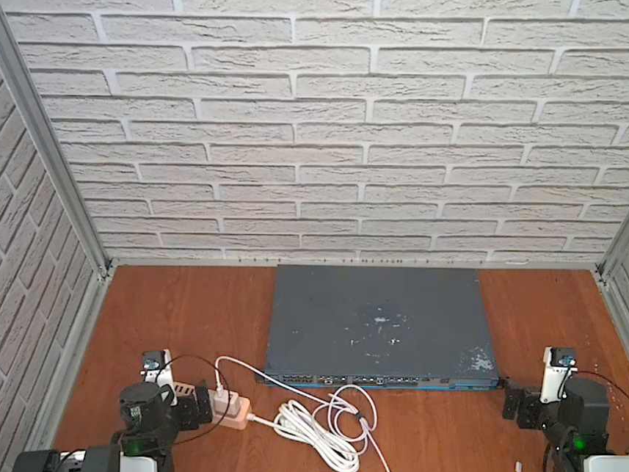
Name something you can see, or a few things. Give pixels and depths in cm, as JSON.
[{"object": "thin white charging cable", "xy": [365, 437], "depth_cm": 95.1}, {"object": "pink power strip", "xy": [238, 421], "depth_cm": 95.0}, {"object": "thick white power cord", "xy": [293, 419], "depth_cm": 93.3}]
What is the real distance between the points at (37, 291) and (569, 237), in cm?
113.1
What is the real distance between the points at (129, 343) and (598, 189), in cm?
102.7
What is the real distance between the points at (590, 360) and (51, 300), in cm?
109.1
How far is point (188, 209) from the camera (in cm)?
115.5
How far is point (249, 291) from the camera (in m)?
1.187
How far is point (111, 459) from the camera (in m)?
0.508
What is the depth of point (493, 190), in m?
1.115
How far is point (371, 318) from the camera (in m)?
1.084
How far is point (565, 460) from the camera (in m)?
0.735
